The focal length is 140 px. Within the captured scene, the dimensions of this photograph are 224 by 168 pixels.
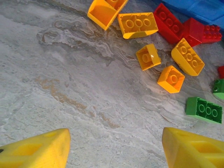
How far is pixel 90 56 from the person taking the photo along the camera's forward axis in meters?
0.196

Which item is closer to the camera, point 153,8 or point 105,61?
point 105,61

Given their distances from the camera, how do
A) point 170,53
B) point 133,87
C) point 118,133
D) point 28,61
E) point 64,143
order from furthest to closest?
point 170,53 > point 133,87 > point 118,133 > point 28,61 > point 64,143

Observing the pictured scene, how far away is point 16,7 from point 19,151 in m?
0.184

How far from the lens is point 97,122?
18.5 cm

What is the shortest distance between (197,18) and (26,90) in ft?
1.045

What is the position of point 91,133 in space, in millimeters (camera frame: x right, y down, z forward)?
(-29, 64, 179)

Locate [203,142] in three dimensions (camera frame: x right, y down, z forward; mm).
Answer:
(46, 30, 69)

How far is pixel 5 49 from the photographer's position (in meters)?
0.160

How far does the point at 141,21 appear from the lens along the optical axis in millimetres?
211

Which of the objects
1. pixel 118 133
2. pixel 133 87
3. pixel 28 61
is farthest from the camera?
pixel 133 87

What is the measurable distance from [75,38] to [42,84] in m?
0.077

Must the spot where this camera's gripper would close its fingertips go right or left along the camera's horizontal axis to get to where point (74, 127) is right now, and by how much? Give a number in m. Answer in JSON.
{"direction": "left", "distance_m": 0.051}

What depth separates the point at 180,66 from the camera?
247 millimetres

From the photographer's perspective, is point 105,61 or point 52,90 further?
point 105,61

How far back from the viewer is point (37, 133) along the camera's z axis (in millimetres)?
158

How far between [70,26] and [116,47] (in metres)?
0.073

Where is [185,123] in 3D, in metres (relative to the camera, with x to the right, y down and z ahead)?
(0.126, 0.070, 0.238)

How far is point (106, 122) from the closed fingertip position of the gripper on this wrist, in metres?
0.098

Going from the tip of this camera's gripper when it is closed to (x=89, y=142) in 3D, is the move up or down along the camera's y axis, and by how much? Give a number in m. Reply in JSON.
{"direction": "down", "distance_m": 0.040}

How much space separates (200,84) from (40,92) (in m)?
0.278

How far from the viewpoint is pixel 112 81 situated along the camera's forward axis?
20.2 centimetres

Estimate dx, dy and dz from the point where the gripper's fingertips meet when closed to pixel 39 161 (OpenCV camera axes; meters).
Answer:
(-0.033, -0.002, -0.035)

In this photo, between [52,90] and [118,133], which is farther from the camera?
[118,133]

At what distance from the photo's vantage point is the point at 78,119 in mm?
177

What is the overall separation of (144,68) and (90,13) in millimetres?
112

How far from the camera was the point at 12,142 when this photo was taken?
0.148 m
